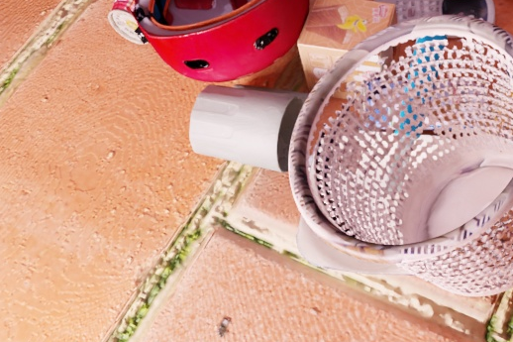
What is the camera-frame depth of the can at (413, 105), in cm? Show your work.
Edge pixels: (352, 101), (489, 109)
Real span across the line of sight: about 14.8 cm
Span in the image = sqrt((489 - 352)^2 + (109 - 101)^2) = 137 px
Focal length: about 910 px
Depth = focal length * real span / span in the image = 910 * 14.8 / 137 = 98.3 cm
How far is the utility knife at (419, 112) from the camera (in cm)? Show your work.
Edge pixels: (421, 37), (408, 174)
Real span across the line of sight: about 14.2 cm
Span in the image = sqrt((421 - 408)^2 + (174 - 37)^2) = 138 px
Depth = focal length * real span / span in the image = 910 * 14.2 / 138 = 93.6 cm
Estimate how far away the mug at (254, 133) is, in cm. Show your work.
Edge pixels: (192, 109), (292, 132)
Real span across the line of sight: about 11.4 cm
Span in the image = sqrt((292 - 192)^2 + (132 - 109)^2) = 103 px
Depth = focal length * real span / span in the image = 910 * 11.4 / 103 = 100.7 cm
